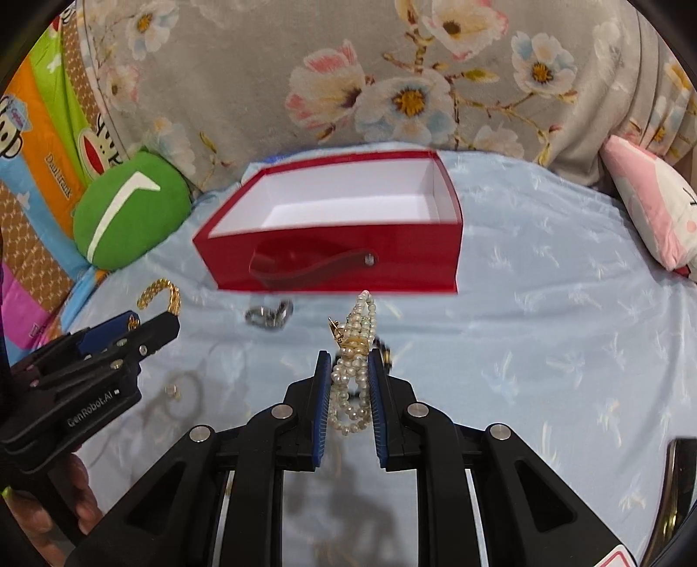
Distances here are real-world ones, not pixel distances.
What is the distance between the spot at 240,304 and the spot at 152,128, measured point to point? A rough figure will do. 578 millimeters
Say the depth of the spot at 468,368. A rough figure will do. 222 millimeters
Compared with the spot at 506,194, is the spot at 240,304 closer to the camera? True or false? true
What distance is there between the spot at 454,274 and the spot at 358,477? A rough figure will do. 223 millimeters
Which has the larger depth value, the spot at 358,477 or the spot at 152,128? the spot at 152,128
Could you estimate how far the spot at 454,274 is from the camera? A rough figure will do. 282 millimeters
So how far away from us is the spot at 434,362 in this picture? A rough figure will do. 233 millimeters
